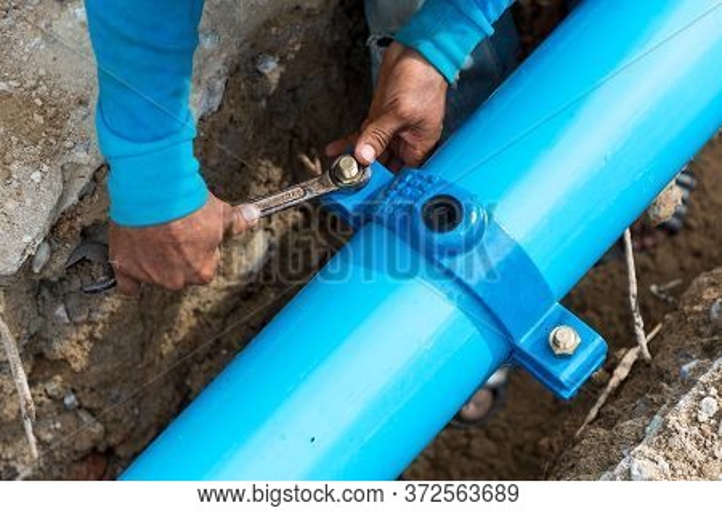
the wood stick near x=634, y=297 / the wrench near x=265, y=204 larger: The wrench.
